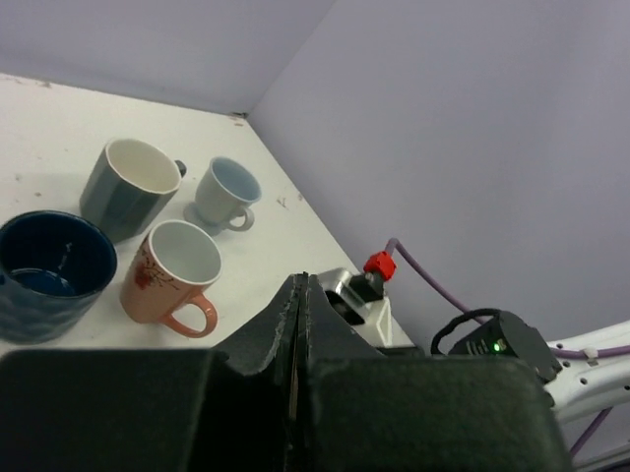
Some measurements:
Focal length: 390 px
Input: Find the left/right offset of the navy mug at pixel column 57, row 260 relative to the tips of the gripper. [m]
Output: Left 0.243 m
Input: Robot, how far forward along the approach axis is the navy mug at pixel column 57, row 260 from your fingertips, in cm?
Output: Around 14.8 cm
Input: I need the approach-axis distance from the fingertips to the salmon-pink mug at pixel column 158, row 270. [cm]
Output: Around 13.4 cm
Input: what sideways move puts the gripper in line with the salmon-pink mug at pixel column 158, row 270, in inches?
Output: Left 5.5 in
